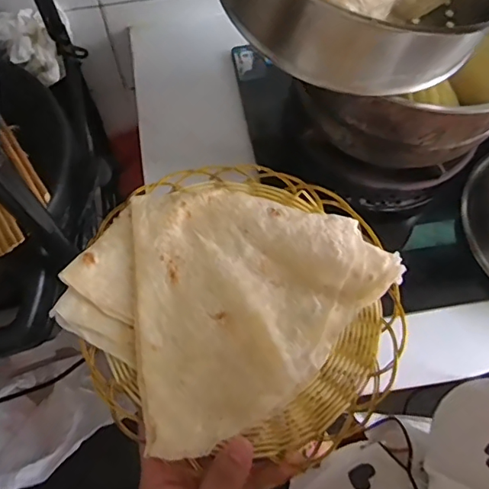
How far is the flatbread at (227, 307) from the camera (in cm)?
36.2
